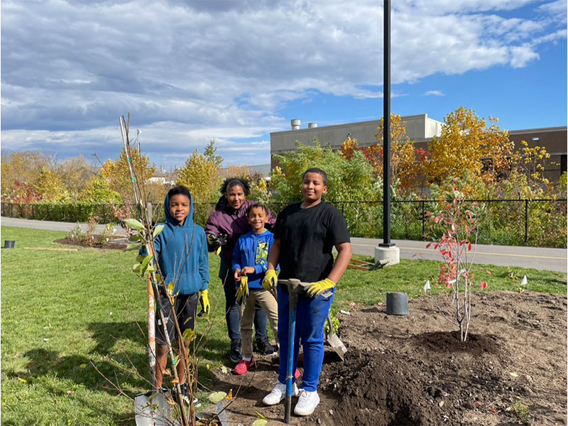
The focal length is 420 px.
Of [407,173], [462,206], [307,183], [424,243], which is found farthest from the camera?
[407,173]

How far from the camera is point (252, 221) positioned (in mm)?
3797

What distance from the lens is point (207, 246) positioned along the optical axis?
368cm

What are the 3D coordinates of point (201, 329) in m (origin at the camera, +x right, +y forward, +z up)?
(-0.98, 5.00, -1.39)

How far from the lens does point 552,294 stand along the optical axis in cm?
611

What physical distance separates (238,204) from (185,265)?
92cm

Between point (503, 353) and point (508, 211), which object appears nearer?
point (503, 353)

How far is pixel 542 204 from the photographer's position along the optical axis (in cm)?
1256

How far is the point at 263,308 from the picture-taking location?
3.79 meters

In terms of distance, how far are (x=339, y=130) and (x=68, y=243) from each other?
3126 cm

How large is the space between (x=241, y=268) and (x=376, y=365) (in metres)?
1.41

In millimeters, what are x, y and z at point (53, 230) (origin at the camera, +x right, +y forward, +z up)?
(-10956, 19781, -827)

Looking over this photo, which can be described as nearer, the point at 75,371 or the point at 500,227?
the point at 75,371

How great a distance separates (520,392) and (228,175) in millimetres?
50762

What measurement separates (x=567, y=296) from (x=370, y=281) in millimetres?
2939

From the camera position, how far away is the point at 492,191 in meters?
14.2

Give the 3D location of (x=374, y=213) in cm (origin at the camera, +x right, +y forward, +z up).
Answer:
(342, 1572, -1)

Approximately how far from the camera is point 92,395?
341 cm

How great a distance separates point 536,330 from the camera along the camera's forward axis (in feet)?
14.8

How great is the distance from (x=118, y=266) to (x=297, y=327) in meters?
7.64

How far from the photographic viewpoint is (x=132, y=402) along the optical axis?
11.0ft

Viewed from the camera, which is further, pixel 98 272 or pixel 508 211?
pixel 508 211

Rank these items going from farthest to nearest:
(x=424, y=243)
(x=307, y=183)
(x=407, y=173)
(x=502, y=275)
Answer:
(x=407, y=173) > (x=424, y=243) > (x=502, y=275) > (x=307, y=183)
